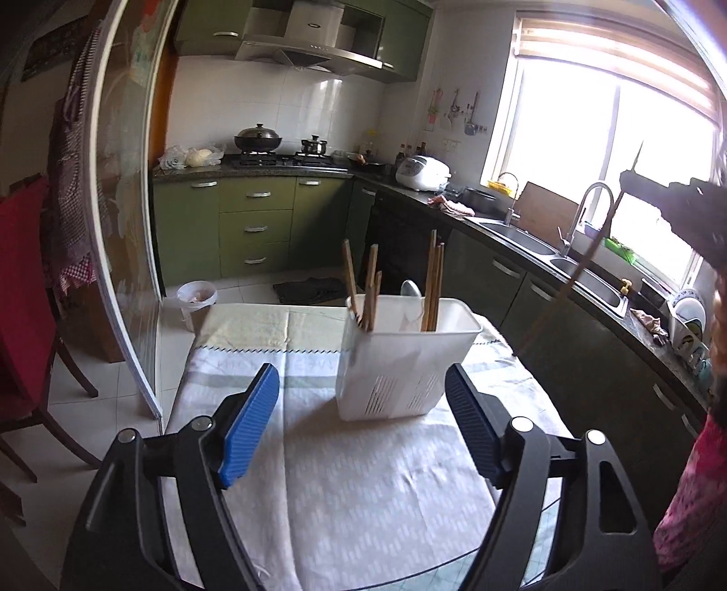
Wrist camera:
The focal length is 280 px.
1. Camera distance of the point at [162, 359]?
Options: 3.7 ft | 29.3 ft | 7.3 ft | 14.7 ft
3.7 ft
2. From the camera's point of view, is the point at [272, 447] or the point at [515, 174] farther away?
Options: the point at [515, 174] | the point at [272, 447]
the point at [515, 174]
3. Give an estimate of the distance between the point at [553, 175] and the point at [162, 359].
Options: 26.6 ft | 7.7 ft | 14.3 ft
7.7 ft
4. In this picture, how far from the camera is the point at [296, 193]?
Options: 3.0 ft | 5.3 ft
5.3 ft
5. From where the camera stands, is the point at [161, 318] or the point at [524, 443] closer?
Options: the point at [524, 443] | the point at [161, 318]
the point at [524, 443]
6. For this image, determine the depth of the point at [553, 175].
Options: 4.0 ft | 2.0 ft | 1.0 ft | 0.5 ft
4.0 ft
